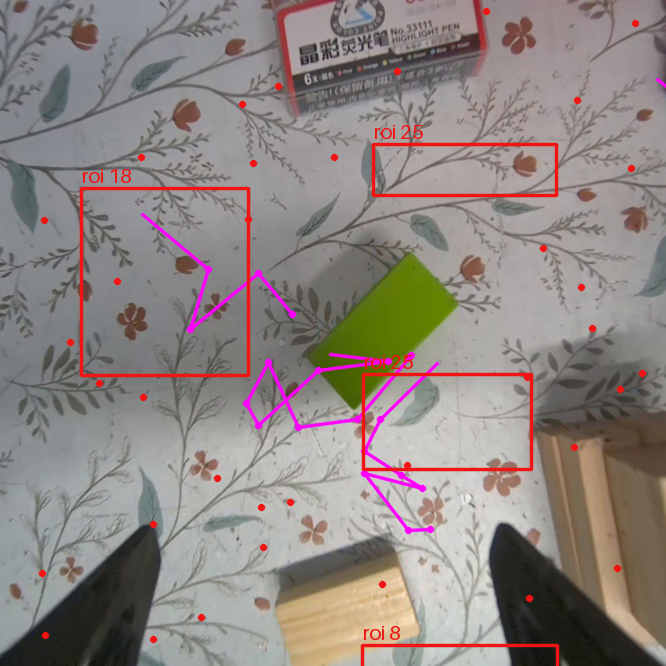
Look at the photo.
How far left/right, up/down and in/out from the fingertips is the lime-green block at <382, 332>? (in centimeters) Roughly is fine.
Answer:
right 3cm, then up 2cm, then forward 8cm
